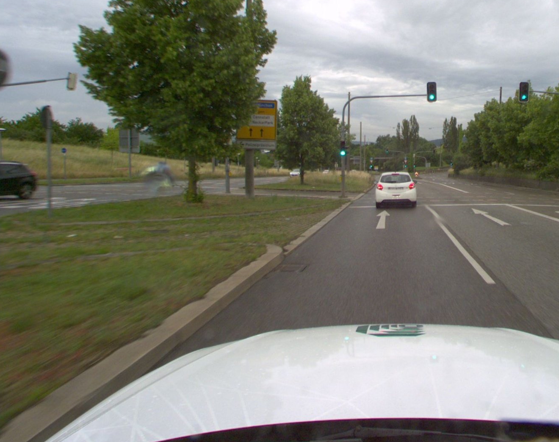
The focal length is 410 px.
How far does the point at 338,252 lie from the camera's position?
25.7ft

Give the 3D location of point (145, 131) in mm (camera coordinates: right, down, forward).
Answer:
(-4601, -3254, 16226)

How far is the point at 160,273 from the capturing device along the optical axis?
20.5 feet

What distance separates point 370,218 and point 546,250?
20.7ft

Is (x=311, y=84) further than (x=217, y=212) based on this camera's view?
Yes

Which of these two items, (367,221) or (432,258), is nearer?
(432,258)

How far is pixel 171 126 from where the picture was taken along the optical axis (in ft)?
48.9

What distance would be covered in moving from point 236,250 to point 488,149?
45244 mm

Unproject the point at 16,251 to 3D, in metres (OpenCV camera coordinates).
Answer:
(-4.09, 0.40, 8.09)

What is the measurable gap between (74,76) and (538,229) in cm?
2635

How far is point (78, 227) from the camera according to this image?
11.2 meters

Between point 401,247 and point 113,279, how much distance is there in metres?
4.71

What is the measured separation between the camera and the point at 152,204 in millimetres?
15701

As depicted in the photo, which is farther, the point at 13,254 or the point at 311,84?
the point at 311,84

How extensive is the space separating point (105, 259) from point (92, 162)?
5164cm

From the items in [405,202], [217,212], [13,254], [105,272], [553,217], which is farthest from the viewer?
[405,202]

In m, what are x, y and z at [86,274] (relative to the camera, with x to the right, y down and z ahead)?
(-2.37, 0.63, 6.27)

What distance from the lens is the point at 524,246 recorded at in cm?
706

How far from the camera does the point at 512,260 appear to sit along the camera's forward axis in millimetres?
6041

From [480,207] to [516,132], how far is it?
83.9 feet

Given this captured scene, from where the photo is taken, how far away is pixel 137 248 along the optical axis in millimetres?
8223

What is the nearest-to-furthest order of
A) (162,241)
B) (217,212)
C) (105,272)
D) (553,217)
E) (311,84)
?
(105,272) → (162,241) → (553,217) → (217,212) → (311,84)

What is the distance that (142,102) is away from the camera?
52.0 ft
